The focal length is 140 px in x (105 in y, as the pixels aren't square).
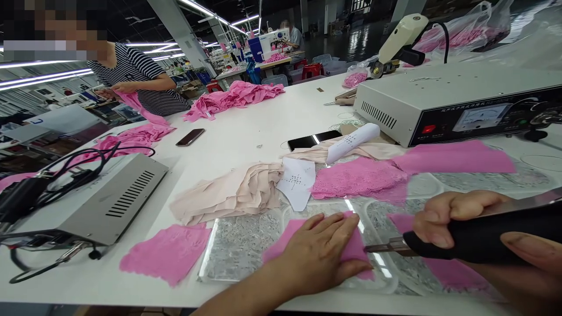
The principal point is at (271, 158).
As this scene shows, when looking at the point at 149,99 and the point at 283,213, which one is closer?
the point at 283,213

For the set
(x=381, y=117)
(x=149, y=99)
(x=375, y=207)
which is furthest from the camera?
(x=149, y=99)

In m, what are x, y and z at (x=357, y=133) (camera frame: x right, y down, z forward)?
(0.212, -0.081, 0.340)

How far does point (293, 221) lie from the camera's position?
26.5 centimetres

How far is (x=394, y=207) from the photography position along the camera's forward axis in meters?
0.250

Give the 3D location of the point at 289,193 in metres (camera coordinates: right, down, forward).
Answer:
(0.041, 0.104, 0.310)

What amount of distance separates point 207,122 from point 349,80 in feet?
2.717

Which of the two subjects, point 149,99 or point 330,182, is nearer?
point 330,182

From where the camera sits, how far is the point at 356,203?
0.268m

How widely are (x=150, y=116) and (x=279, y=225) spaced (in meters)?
1.174

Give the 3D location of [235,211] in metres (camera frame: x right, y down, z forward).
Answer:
(-0.070, 0.142, 0.277)

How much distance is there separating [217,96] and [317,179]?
0.896 m

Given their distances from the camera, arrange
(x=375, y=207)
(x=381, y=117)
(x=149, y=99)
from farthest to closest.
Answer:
(x=149, y=99) → (x=381, y=117) → (x=375, y=207)

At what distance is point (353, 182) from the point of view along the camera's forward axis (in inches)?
11.51

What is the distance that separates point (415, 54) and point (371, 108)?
1.168 feet

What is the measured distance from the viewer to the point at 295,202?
29.0 cm

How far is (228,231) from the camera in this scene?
280 mm

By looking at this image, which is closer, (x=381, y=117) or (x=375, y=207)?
(x=375, y=207)

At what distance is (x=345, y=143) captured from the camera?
340 mm

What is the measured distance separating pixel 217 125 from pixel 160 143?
0.337m

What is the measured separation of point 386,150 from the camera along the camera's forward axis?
0.346m

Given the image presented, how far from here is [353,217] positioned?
21.5 centimetres

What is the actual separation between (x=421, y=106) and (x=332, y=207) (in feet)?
1.090
